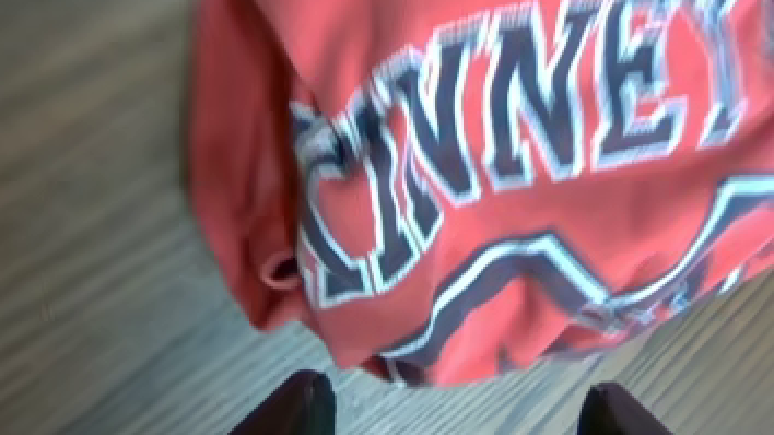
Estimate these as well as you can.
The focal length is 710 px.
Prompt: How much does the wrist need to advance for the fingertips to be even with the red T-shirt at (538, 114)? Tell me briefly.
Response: Roughly 6.5 cm.

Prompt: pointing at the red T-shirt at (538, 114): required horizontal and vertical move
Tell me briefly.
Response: Correction is 1.7 cm right and 1.5 cm up.

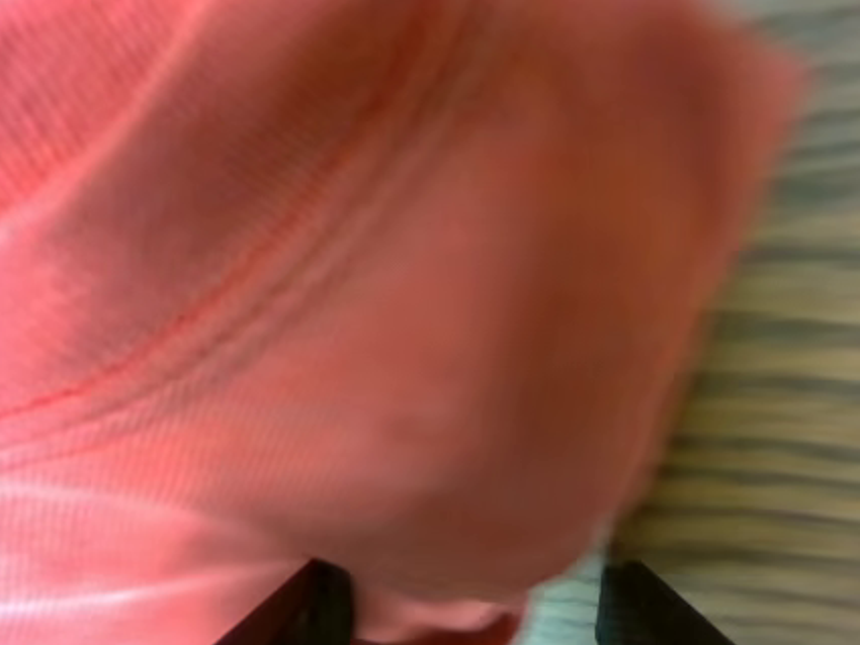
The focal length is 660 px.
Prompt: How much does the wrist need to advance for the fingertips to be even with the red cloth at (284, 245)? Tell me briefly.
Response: Roughly 1.5 cm.

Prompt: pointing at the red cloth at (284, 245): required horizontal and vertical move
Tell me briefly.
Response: Correction is 2.6 cm left and 4.7 cm up.

